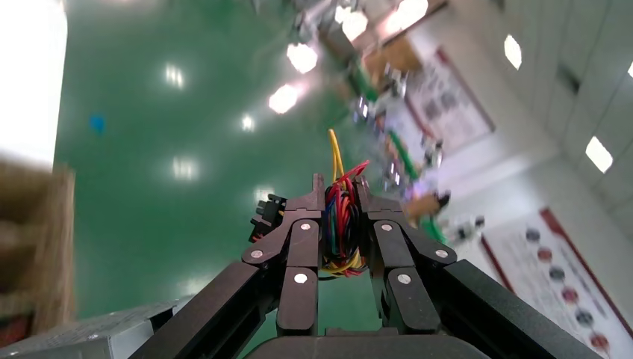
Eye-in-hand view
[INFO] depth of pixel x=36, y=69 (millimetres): 744
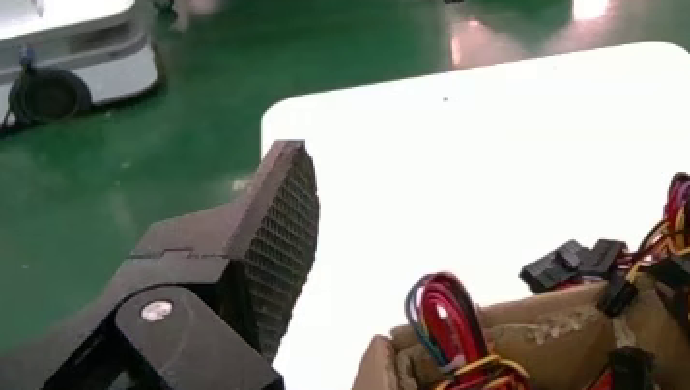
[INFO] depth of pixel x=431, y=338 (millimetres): 388
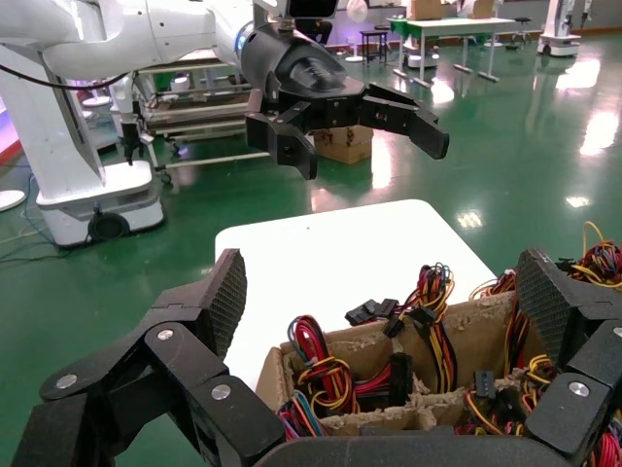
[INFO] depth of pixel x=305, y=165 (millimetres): 290
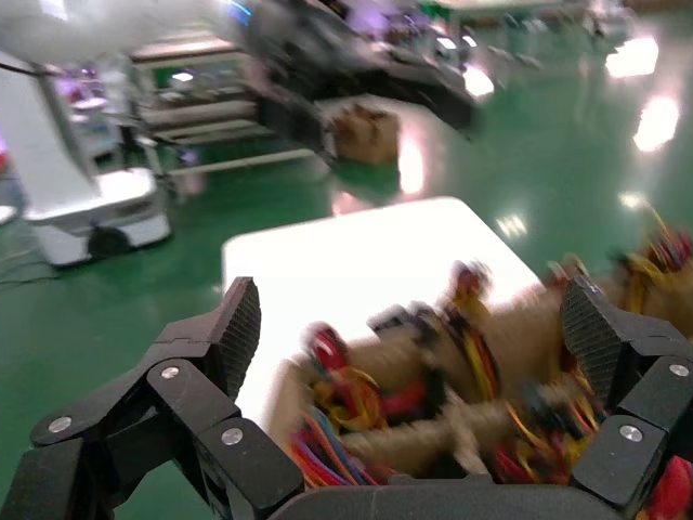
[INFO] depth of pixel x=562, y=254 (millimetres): 2036
